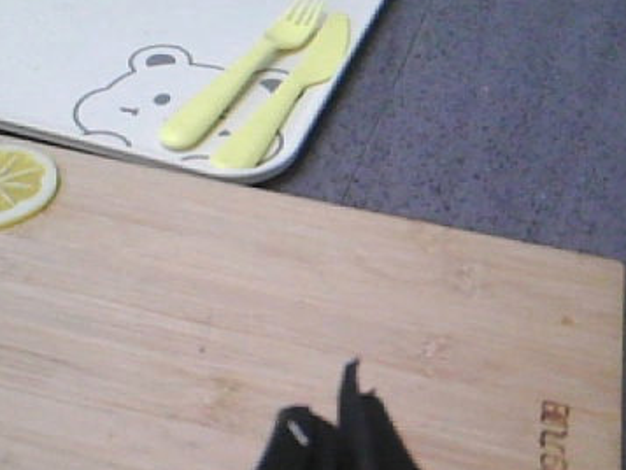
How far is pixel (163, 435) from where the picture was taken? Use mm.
The depth is 309 millimetres.
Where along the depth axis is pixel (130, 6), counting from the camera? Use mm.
Roughly 547 millimetres.
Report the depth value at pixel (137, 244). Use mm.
I'd estimate 376 millimetres.
